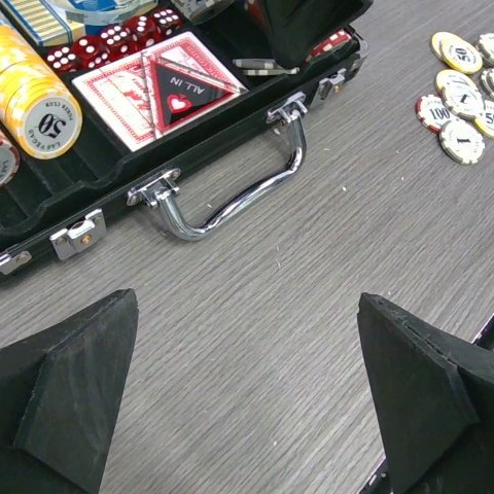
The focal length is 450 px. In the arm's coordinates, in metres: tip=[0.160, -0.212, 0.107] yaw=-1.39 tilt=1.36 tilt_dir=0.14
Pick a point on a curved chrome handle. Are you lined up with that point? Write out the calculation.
Curved chrome handle: at (238, 202)
Where the gripper would land, going straight down: (207, 368)
Gap right in the picture ≈ 0.012 m
Gap up in the picture ≈ 0.096 m
Picture right, in the arm's axes = (cos(yaw), sin(yaw)) = (cos(-1.39), sin(-1.39)) = (0.180, -0.984)
Picture up, in the arm's axes = (-sin(yaw), cos(yaw)) = (0.984, 0.180)
Move = gap right · picture right + gap up · picture up = 0.012 · (0.180, -0.984) + 0.096 · (0.984, 0.180) = (0.097, 0.005) m
Target = tip + move = (0.160, -0.212) + (0.097, 0.005) = (0.257, -0.207) m
Distance to move = √(0.097² + 0.005²) = 0.097 m
Lined up (within 0.02 m)? 0.097 ≥ 0.02, so no
